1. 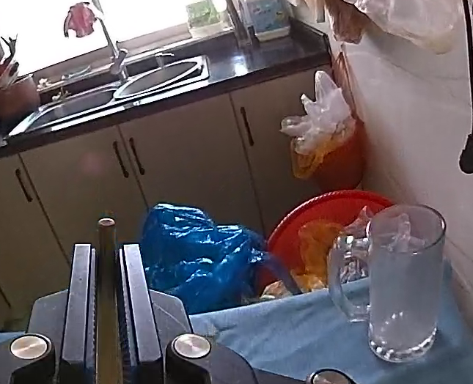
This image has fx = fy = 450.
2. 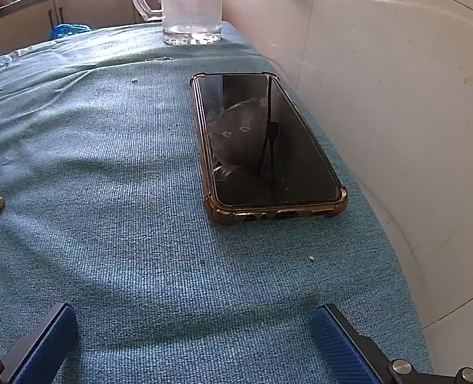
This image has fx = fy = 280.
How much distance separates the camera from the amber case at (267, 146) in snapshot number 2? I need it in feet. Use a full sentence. The distance between the camera and the amber case at (267, 146) in snapshot number 2 comes out to 0.6 feet.
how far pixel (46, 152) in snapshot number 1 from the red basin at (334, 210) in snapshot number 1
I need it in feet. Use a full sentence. The straight-line distance between pixel (46, 152) in snapshot number 1 and the red basin at (334, 210) in snapshot number 1 is 3.2 feet.
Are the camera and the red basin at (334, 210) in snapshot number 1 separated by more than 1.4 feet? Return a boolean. true
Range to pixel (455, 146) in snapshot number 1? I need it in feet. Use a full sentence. The camera is separated from pixel (455, 146) in snapshot number 1 by 2.2 feet.
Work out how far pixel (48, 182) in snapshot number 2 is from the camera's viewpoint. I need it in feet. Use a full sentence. In camera coordinates, pixel (48, 182) in snapshot number 2 has a depth of 0.5 feet.
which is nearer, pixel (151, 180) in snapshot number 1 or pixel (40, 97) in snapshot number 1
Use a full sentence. Looking at pixel (151, 180) in snapshot number 1 and pixel (40, 97) in snapshot number 1, what sits nearer the lens is pixel (151, 180) in snapshot number 1.
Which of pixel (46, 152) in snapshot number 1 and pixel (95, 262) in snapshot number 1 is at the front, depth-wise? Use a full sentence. When pixel (46, 152) in snapshot number 1 and pixel (95, 262) in snapshot number 1 are compared by distance to the camera, the closer is pixel (95, 262) in snapshot number 1.
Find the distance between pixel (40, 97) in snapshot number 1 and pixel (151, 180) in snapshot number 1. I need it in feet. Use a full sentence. Pixel (151, 180) in snapshot number 1 lies at a distance from pixel (40, 97) in snapshot number 1 of about 2.6 feet.
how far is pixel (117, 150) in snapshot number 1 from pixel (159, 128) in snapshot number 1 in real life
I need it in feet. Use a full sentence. Going straight from pixel (159, 128) in snapshot number 1 to pixel (117, 150) in snapshot number 1 covers 0.5 feet.
